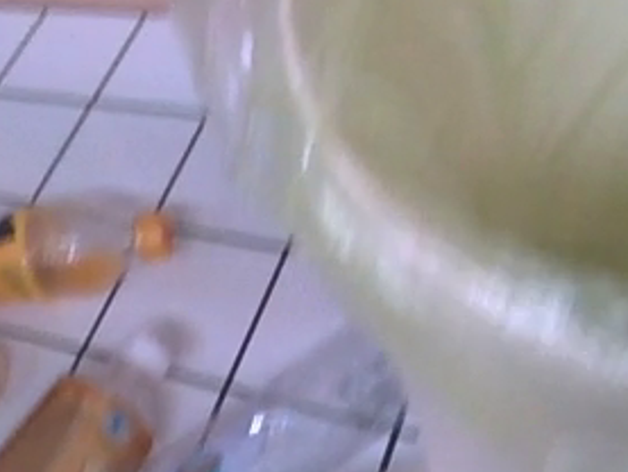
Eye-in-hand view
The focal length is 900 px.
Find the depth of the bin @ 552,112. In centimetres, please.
39.4 cm from the camera.
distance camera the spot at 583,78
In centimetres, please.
Depth: 38.4 cm.
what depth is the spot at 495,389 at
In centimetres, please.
That's 17.2 cm.
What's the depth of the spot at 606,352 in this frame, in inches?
Somewhere near 5.9 in.
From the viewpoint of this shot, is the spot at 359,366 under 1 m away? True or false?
true
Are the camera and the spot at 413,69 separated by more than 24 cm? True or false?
true
